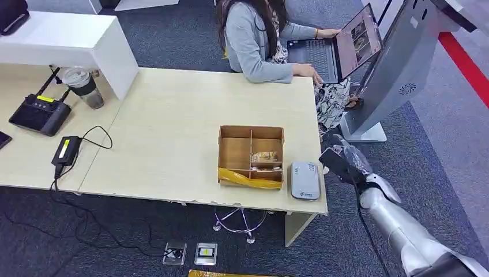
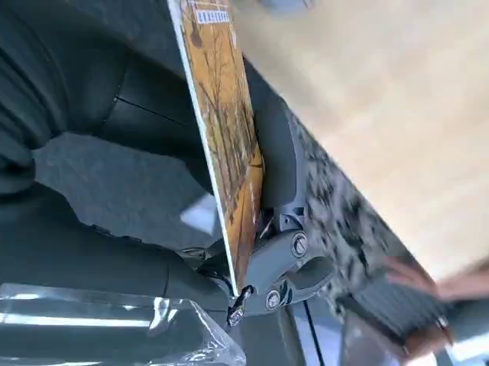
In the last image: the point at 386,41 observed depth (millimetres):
190
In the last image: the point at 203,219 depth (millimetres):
1403
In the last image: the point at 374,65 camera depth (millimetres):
199
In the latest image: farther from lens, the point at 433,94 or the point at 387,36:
point at 433,94
